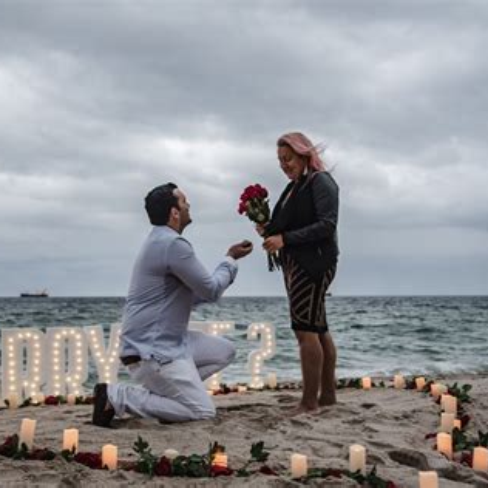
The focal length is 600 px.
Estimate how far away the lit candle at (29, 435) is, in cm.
373.6
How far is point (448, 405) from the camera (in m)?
4.895
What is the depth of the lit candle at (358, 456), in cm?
318.8
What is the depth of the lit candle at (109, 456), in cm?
331.6
